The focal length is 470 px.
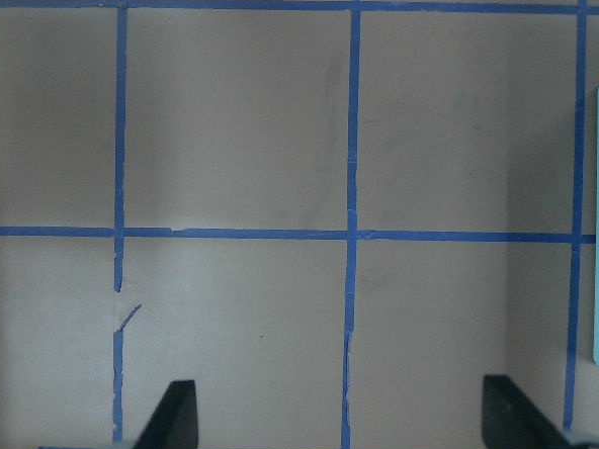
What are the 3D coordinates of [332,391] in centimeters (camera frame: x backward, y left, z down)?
(-50.3, -3.5, 17.9)

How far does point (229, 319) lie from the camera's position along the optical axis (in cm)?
50.0

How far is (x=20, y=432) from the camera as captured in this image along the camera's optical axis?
0.511 m

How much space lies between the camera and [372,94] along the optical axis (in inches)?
19.09

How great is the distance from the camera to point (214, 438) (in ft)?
1.667

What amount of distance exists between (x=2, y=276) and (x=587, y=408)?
642mm

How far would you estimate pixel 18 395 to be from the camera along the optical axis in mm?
509

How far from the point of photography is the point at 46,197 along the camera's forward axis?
49.6cm

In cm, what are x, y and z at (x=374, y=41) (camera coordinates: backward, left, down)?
(-48.2, -7.8, -19.0)

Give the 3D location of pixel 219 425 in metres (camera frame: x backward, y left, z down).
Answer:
(-0.507, 0.086, 0.216)

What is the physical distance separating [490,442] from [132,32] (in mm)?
493

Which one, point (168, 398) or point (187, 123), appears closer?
point (168, 398)

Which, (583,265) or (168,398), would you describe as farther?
(583,265)

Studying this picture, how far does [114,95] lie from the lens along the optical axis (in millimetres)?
489

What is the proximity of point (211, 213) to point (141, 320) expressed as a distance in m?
0.137

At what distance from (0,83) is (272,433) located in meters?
0.470

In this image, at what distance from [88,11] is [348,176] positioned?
321 millimetres

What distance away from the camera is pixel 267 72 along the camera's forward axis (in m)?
0.485

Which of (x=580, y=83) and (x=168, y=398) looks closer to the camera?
(x=168, y=398)

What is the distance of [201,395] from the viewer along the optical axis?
50.6 cm

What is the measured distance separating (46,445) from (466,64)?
607mm
